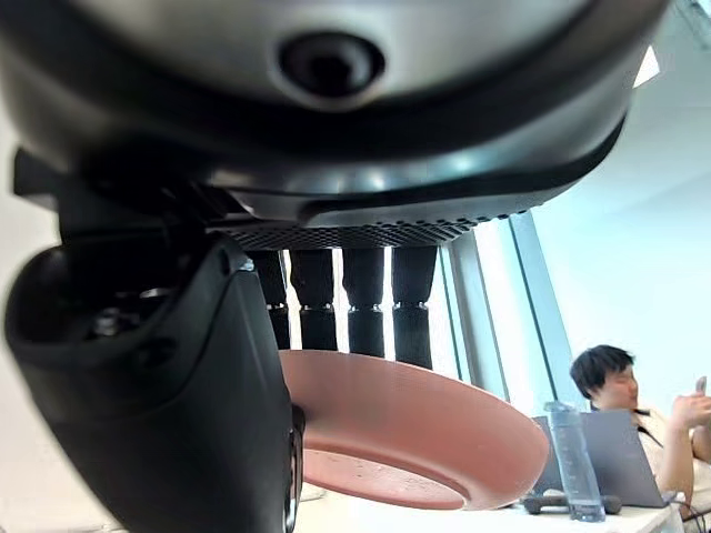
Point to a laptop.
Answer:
(618, 455)

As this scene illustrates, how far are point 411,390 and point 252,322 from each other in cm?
6.8

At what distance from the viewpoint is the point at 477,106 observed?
4.8 cm

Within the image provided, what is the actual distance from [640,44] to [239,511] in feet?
0.34

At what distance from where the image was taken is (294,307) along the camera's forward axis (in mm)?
135

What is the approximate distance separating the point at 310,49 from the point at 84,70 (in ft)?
0.09

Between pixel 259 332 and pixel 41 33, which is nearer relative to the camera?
pixel 41 33

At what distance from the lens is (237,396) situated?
63 millimetres

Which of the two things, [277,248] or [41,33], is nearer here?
[41,33]

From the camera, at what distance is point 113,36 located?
39 millimetres

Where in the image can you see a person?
[618, 382]

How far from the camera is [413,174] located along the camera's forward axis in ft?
0.19

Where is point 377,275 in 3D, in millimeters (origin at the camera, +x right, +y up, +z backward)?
(9, 1, -126)

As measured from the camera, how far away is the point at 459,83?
45mm

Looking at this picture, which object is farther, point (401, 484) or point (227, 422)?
point (401, 484)

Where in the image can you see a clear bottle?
[576,460]

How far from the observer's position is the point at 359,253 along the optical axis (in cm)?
12.1

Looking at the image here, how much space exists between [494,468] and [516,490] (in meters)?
0.01

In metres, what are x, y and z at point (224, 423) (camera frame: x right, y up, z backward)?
(-0.023, -0.026, -0.060)

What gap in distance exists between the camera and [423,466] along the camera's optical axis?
113 mm
